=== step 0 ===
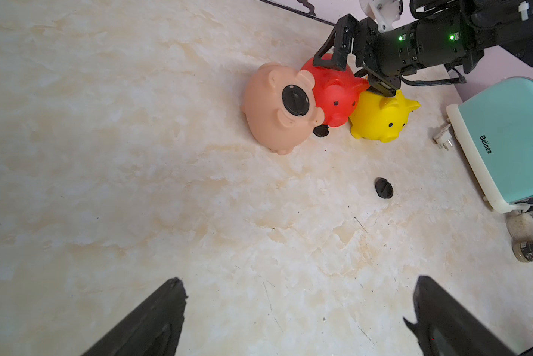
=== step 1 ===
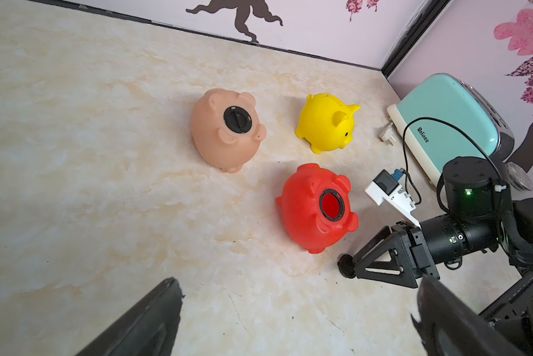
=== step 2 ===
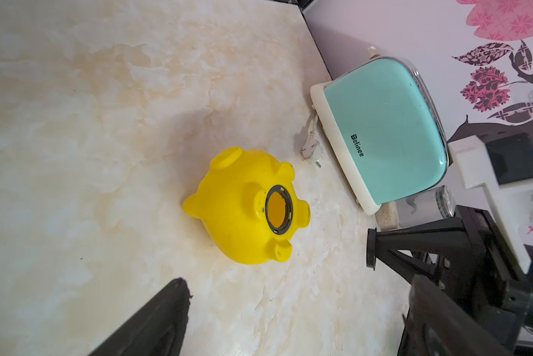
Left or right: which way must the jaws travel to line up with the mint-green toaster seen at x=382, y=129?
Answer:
Right
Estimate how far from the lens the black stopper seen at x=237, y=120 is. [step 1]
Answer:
Approx. 36.8 centimetres
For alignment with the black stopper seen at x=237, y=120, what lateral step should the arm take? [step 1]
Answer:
Left by 8.6 centimetres
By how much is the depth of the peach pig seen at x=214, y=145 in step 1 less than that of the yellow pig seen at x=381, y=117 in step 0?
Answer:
8.0 centimetres
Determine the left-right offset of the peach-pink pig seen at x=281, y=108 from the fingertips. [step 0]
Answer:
Left by 2.0 centimetres
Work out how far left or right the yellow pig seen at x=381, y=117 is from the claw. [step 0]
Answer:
Right by 14.8 centimetres
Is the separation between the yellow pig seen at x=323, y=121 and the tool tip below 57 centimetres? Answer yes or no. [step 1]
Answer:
Yes
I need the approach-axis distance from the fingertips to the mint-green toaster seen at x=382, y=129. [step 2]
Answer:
Approx. 37.1 centimetres
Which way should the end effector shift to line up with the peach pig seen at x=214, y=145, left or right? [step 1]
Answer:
Left
